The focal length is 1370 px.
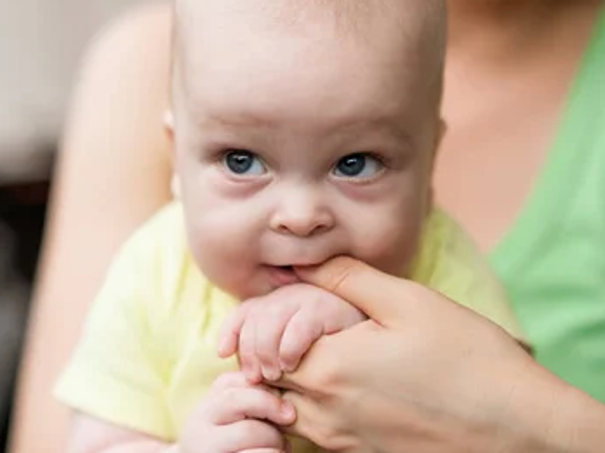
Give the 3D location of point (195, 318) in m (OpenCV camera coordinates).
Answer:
(-0.06, 0.06, 0.82)

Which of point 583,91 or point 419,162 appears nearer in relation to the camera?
point 419,162

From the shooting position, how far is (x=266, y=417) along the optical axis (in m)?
0.76

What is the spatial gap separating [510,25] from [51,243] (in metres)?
0.44

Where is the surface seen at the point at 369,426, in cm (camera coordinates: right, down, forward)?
(4, 11, 78)

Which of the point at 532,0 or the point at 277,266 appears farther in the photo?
the point at 532,0

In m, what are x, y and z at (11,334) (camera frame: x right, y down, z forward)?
(-0.43, 0.16, 2.03)

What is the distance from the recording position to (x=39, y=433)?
1.09m

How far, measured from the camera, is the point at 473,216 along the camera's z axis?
1.08 m

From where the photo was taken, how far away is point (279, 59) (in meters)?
0.72

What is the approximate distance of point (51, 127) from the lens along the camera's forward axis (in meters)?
3.96

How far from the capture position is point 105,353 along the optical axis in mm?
835

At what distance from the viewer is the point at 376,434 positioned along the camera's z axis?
784 millimetres

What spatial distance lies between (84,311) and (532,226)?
1.16 feet

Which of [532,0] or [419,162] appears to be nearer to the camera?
[419,162]

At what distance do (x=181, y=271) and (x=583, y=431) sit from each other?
254 millimetres

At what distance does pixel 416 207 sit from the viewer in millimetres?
776

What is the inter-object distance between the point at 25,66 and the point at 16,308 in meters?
2.00

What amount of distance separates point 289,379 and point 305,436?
0.11 feet

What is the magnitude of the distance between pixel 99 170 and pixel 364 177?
44 cm

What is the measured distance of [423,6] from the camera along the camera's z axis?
75 centimetres
